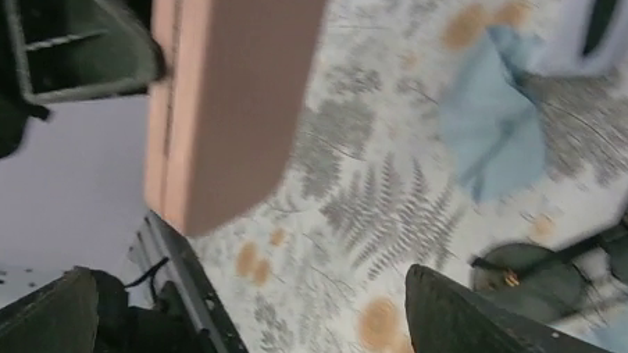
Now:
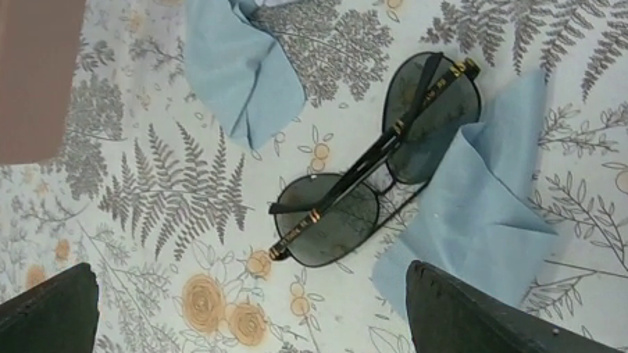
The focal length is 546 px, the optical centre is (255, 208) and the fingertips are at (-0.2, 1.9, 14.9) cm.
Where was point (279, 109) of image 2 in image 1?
[515, 172]
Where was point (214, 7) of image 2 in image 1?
[486, 64]
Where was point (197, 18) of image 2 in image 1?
[466, 71]
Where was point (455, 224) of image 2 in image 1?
out of view
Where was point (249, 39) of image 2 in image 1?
[509, 101]
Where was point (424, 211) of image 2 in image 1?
out of view
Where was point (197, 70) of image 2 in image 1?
[450, 117]
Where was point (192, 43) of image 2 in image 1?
[453, 92]
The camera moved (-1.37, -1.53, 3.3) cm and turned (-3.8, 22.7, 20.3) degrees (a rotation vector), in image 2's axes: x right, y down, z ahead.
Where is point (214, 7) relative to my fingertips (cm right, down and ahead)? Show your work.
Same point in image 1: (486, 64)
Lens distortion: small, but the parallax is too slight for a reliable depth
Depth by eye ≈ 36.0 cm
Right of the camera = (x − centre x) × depth / focal length = (214 − 255) × 36.0 / 546 = -2.7 cm
Down from the camera = (y − centre y) × depth / focal length = (7 − 208) × 36.0 / 546 = -13.3 cm
Offset = (right, down, depth) − fingertips = (-2.7, -13.3, 36.0) − (-0.2, 1.9, 14.9) = (-2.5, -15.2, 21.1) cm
Would the fingertips close on that exact spot? no
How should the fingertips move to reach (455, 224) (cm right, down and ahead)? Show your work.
Same point in image 1: out of view, so can't triangulate
Depth by eye ≈ 25.6 cm
Right of the camera = (x − centre x) × depth / focal length = (455 − 255) × 25.6 / 546 = 9.4 cm
Down from the camera = (y − centre y) × depth / focal length = (224 − 208) × 25.6 / 546 = 0.8 cm
Offset = (right, down, depth) − fingertips = (9.4, 0.8, 25.6) − (-0.2, 1.9, 14.9) = (9.6, -1.1, 10.7) cm
Would the fingertips close on that exact spot? no
